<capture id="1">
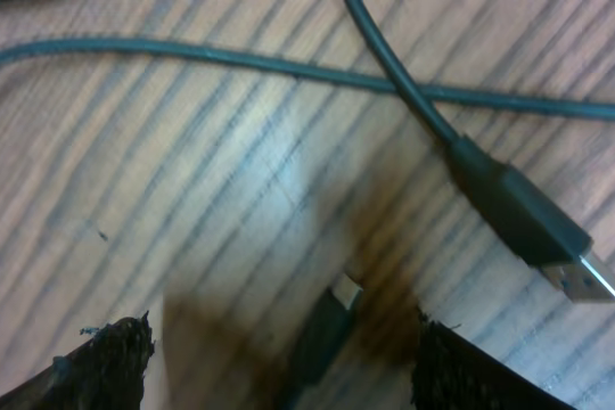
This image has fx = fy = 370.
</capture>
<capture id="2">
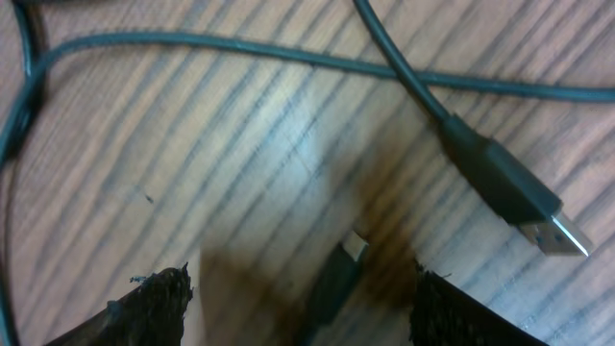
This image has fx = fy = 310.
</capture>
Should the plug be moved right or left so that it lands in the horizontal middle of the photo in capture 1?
left
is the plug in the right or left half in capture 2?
right
